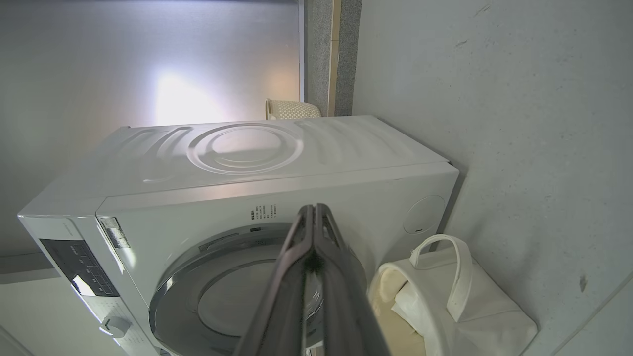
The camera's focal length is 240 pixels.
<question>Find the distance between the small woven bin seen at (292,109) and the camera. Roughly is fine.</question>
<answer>114 cm</answer>
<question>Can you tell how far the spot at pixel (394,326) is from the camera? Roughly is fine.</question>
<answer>67 cm</answer>
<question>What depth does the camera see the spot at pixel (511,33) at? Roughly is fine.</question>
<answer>44 cm</answer>
